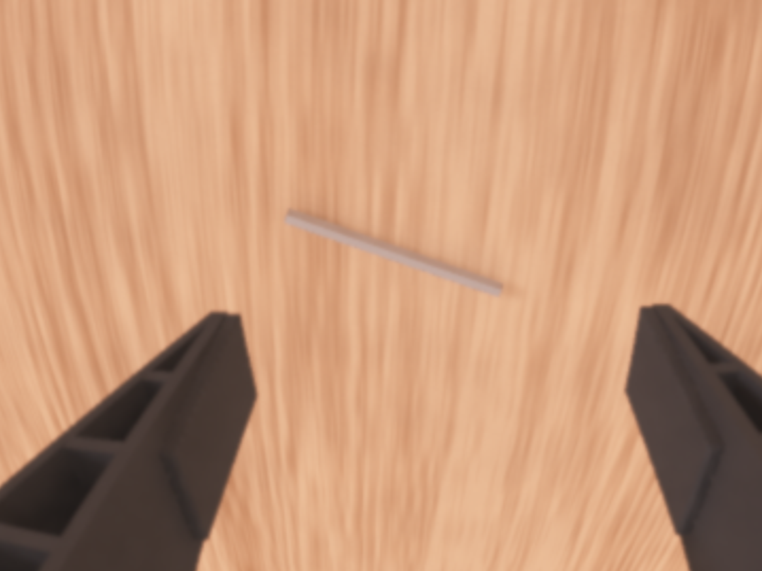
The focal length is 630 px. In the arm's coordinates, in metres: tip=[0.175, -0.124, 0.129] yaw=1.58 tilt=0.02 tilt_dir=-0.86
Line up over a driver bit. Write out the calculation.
Driver bit: at (393, 253)
Spot straight below the gripper: (441, 192)
Gap right in the image ≈ -0.013 m
Gap up in the image ≈ -0.015 m
Image right, in the arm's axes = (cos(yaw), sin(yaw)) = (cos(1.58), sin(1.58)) = (-0.009, 1.000)
Image up, in the arm's axes = (-sin(yaw), cos(yaw)) = (-1.000, -0.009)
Move = gap right × image right + gap up × image up = -0.013 × (-0.009, 1.000) + (-0.015) × (-1.000, -0.009) = (0.015, -0.013) m
New position = tip + move = (0.175, -0.124) + (0.015, -0.013) = (0.190, -0.137) m
Length of the move = √(0.015² + (-0.013)²) = 0.01985 m
Lined up to begin with (within 0.02 m)? 0.01985 < 0.02, so yes
